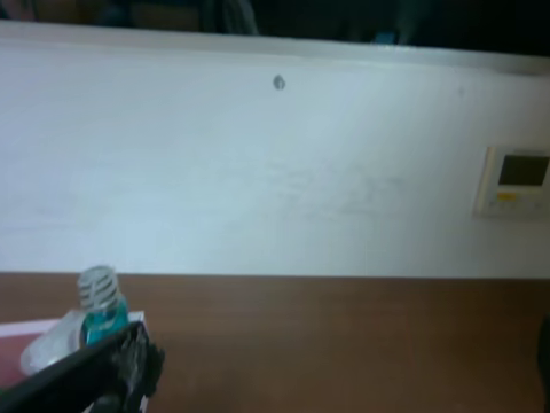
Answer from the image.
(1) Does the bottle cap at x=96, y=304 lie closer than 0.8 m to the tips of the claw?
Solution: Yes.
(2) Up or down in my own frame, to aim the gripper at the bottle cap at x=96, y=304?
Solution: Down.
